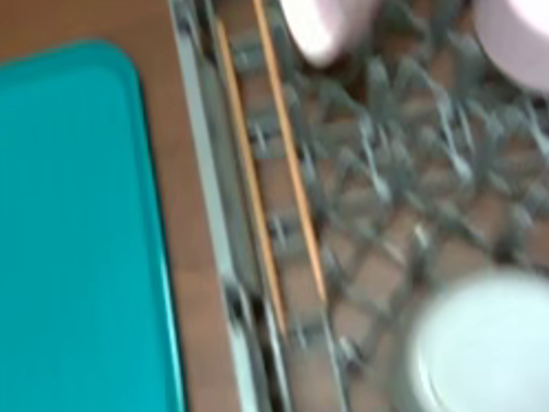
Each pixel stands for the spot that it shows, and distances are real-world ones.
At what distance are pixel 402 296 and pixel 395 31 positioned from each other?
0.628 ft

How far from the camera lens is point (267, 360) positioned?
18.69 inches

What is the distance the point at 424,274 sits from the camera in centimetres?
48.6

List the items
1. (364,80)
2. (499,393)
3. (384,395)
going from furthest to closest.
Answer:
(364,80) → (384,395) → (499,393)

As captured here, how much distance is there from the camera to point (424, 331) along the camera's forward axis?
15.30 inches

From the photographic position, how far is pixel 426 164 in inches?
19.98

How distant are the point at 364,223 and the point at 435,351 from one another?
0.445 feet

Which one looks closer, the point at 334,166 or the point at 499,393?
the point at 499,393

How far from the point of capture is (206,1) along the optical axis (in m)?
0.560

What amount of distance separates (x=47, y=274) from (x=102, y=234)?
0.176 ft

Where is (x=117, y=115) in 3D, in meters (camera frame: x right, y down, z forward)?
(-0.124, -0.071, 0.562)

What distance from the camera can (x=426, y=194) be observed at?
1.641 feet

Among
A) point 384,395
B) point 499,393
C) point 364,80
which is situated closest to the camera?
point 499,393

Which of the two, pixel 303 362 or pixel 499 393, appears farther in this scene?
pixel 303 362

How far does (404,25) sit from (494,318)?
0.785 ft

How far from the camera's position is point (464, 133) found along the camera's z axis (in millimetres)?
508

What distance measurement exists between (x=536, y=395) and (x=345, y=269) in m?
0.154

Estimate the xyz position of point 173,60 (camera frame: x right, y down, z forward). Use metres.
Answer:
(-0.082, -0.115, 0.572)

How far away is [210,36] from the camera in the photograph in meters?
0.548

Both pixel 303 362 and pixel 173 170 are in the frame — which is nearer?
pixel 303 362

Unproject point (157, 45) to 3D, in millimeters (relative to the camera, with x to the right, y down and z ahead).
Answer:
(-95, -129, 579)

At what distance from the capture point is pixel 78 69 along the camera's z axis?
22.83 inches
